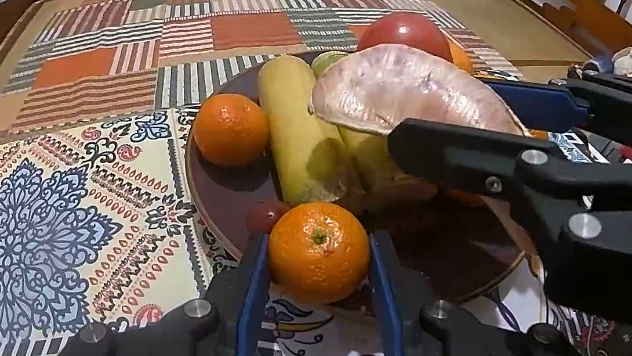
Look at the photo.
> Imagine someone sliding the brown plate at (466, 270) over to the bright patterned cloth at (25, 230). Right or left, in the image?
Left
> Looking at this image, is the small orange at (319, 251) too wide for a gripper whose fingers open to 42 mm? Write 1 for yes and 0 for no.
0
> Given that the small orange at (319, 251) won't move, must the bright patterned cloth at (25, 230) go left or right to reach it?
Right
